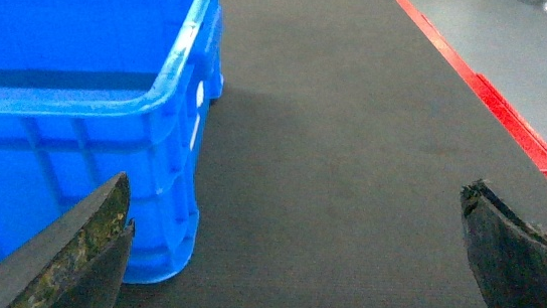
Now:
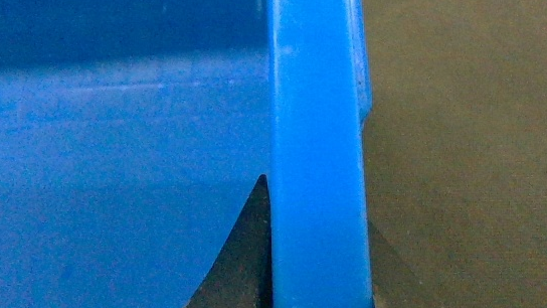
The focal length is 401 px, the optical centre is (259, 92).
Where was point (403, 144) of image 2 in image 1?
[313, 133]
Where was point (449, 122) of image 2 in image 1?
[351, 122]
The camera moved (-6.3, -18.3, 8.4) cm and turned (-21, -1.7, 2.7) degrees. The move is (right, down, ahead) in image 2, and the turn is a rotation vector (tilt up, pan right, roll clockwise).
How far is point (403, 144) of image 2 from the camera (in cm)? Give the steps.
Same point in image 1: (313, 133)
Lens distortion: small
With the camera's turn undone = (313, 133) rotated by (21, 1.7, -2.7) degrees = (326, -20)
Parallax in y = -20 − 144 = -164 px
Pixels from centre = -20 − 92 = -112 px
Depth = (focal length × move down − pixels from centre × move ahead) / parallax = (401 × (-18.3) − (-112) × 8.4) / (-164) = (-7338.3 − (-940.8)) / (-164) = -6397.5 / (-164) = 39.0 cm
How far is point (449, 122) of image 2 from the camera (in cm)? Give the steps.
Same point in image 1: (351, 122)
Lens distortion: small
With the camera's turn undone = (351, 122) rotated by (21, 1.7, -2.7) degrees = (366, -34)
Parallax in y = -34 − 122 = -156 px
Pixels from centre = -34 − 92 = -126 px
Depth = (focal length × move down − pixels from centre × move ahead) / parallax = (401 × (-18.3) − (-126) × 8.4) / (-156) = (-7338.3 − (-1058.4)) / (-156) = -6279.9 / (-156) = 40.3 cm
